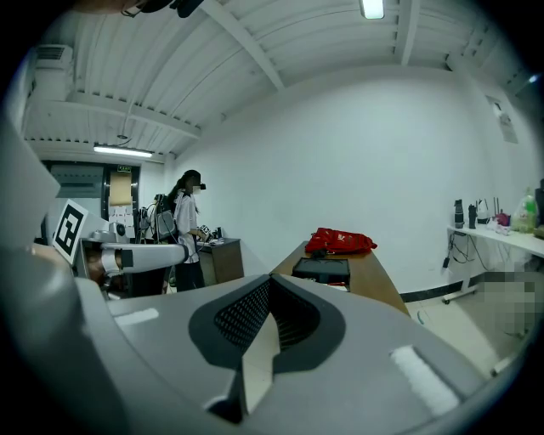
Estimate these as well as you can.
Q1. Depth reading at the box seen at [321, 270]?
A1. 496 mm

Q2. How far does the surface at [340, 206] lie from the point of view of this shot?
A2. 1135 mm

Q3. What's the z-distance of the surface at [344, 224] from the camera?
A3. 1124 mm

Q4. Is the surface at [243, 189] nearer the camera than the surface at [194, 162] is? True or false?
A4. True

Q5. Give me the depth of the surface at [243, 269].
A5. 1797 mm

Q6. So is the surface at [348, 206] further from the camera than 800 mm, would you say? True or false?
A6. True

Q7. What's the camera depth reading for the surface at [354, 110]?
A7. 963 mm

